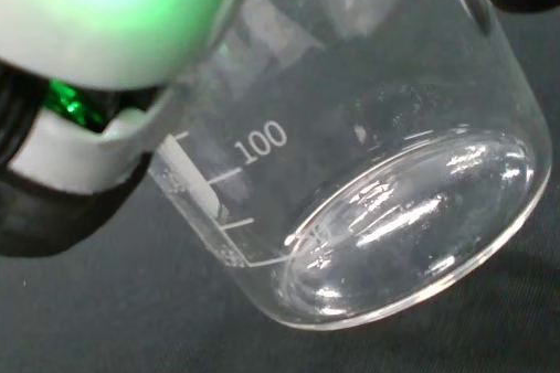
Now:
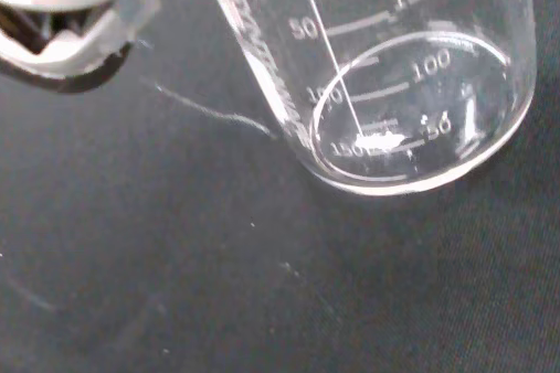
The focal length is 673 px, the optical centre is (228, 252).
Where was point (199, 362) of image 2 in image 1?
out of view
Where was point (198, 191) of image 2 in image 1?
[224, 349]
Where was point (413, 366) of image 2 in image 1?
out of view
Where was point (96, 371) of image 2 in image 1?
out of view
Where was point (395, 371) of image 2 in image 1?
out of view
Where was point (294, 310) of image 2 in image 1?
out of view
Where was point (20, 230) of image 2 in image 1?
out of view
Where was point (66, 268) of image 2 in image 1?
out of view
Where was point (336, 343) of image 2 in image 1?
out of view
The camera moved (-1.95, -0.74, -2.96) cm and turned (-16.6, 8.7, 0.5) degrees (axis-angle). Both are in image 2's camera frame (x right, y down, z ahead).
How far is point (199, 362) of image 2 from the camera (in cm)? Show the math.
In image 1: out of view, so can't triangulate
Estimated depth ≈ 17.4 cm
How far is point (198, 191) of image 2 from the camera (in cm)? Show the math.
In image 1: (224, 349)
Lens distortion: small
Corrected for the turn = (224, 349) rotated by (16.6, -8.7, -0.5) degrees = (120, 153)
Shift in x = 120 - 198 = -78 px
Pixels from centre = 120 - 228 = -108 px
Depth = (focal length · move right - pixels from centre · move ahead) / shift = (673 · (-1.95) - (-108) · (-2.96)) / (-78) = (-1312.35 - 319.68) / (-78) = -1632.03 / (-78) = 20.9 cm
